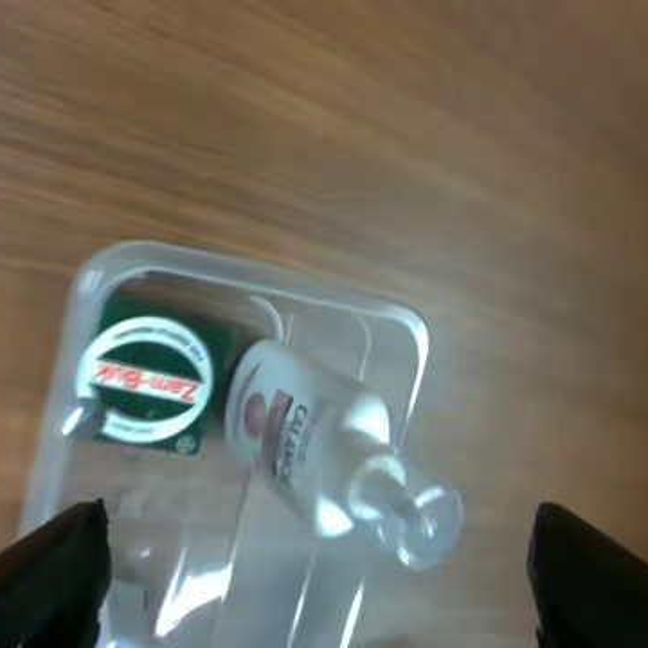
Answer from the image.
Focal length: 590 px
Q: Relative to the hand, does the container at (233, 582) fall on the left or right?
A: Left
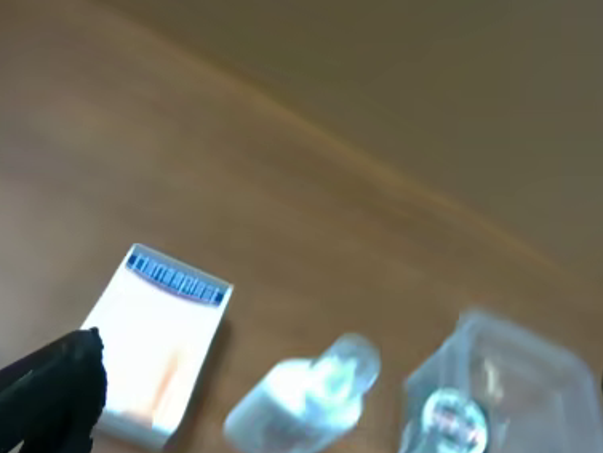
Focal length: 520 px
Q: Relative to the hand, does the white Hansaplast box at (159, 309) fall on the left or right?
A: Left
